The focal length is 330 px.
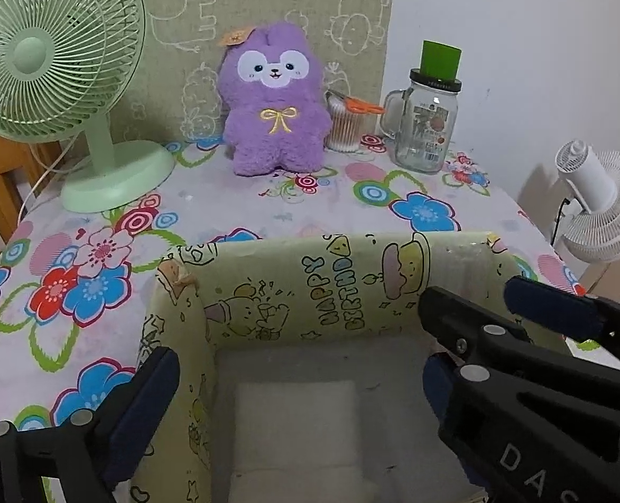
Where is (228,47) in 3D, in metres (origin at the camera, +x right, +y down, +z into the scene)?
(-0.110, -0.283, 0.374)

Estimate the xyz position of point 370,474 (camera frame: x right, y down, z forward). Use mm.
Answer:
(36, 129, 154)

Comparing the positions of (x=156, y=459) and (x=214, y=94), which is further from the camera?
(x=214, y=94)

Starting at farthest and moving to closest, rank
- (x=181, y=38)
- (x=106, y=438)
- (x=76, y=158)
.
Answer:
(x=76, y=158) > (x=181, y=38) > (x=106, y=438)

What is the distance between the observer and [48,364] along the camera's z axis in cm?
18.7

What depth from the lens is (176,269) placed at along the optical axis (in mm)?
147

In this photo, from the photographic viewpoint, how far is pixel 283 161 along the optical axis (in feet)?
1.297

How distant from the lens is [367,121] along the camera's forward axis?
0.482 meters

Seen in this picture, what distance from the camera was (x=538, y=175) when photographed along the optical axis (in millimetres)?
663

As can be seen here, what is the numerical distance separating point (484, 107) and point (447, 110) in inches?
9.34

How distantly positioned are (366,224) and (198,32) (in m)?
0.365

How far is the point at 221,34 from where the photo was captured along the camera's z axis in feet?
1.256

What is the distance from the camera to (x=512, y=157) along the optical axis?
61.5 cm

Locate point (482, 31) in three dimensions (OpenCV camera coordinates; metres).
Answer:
(0.310, -0.394, 0.420)

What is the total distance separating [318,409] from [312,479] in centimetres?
4.1

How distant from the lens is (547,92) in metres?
0.507

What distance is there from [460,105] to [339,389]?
1.846ft

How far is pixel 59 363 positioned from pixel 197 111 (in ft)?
1.346

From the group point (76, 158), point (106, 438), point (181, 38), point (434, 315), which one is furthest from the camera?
point (76, 158)

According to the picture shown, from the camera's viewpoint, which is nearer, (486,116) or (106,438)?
(106,438)

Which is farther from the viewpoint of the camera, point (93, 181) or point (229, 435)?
point (93, 181)

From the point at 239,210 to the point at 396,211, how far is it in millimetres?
175

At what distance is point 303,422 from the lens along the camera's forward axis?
15.6cm
